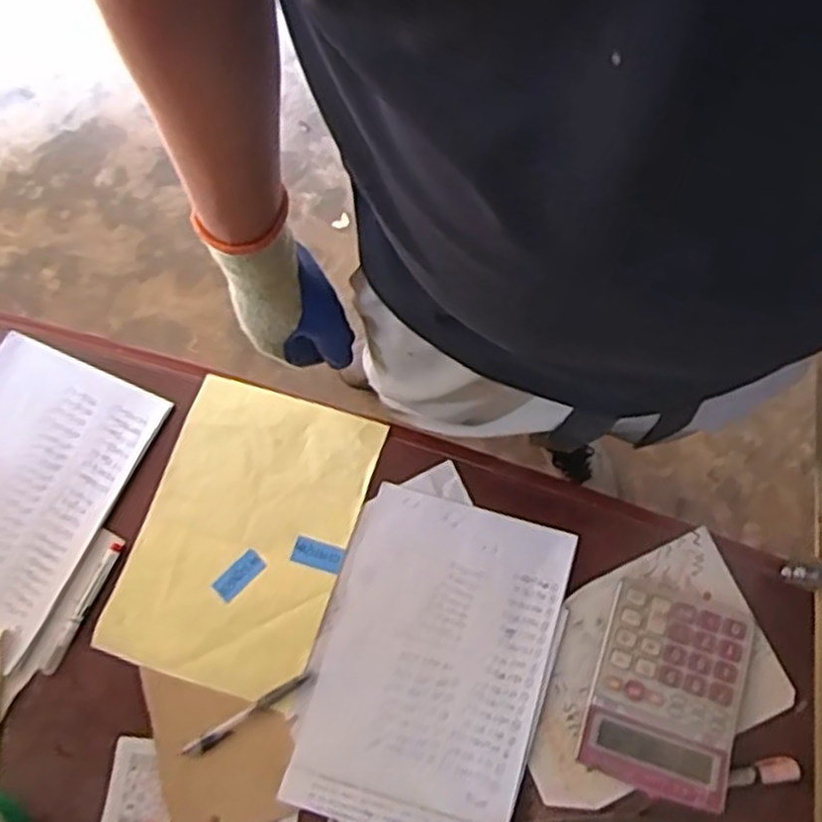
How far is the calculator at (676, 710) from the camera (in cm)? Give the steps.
Endpoints: (688, 595), (648, 795)
Actual size: about 19.1 cm
Apparent size = sqrt((688 - 648)^2 + (795 - 595)^2) = 204 px
Focal length: about 760 px
Distance from the camera = focal length * actual size / apparent size = 760 * 19.1 / 204 = 71.2 cm
